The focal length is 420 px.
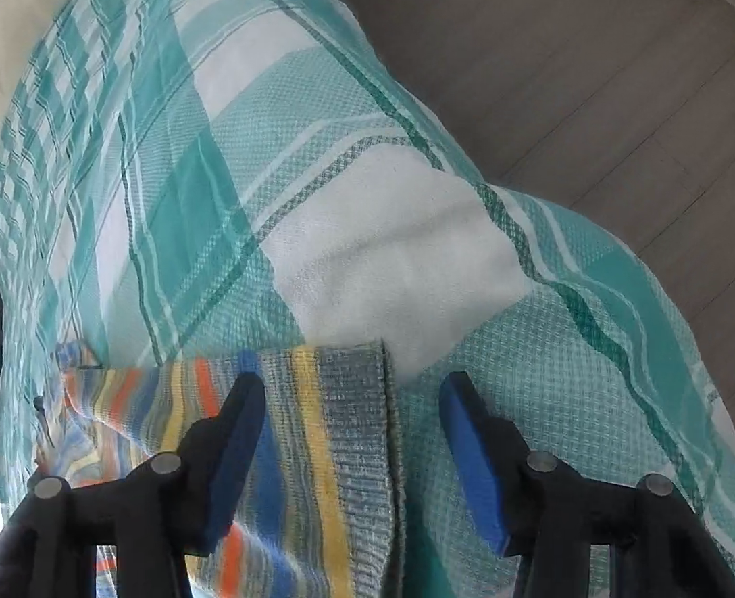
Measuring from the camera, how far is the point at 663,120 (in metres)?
0.47

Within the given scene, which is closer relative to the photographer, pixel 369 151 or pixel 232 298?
pixel 369 151

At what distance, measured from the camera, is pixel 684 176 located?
45.1 cm

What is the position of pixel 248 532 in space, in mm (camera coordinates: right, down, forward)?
(-42, 86, 130)

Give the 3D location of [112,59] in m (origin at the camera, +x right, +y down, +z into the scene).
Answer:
(-0.500, -0.466, 0.606)

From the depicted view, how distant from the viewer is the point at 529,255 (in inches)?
4.48

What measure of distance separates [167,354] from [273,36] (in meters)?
0.18

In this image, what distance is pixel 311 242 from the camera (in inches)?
5.31

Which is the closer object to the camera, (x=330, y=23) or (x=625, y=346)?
(x=625, y=346)

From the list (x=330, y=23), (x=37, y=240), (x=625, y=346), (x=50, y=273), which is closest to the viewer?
(x=625, y=346)

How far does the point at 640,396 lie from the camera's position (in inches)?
3.61

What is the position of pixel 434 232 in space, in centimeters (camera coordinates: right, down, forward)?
(2.0, -1.9, 11.9)

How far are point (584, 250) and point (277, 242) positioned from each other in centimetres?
10.2

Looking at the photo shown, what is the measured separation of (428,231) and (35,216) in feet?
4.34

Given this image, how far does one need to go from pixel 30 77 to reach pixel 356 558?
1.61m

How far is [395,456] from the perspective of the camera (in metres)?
0.10

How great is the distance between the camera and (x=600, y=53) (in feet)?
1.75

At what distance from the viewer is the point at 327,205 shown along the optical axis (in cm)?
13.4

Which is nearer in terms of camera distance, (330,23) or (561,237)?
(561,237)

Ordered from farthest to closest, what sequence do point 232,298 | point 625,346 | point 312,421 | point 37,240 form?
point 37,240 > point 232,298 > point 312,421 > point 625,346

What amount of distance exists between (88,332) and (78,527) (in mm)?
284

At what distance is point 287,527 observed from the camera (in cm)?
12.0

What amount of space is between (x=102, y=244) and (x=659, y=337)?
357 mm
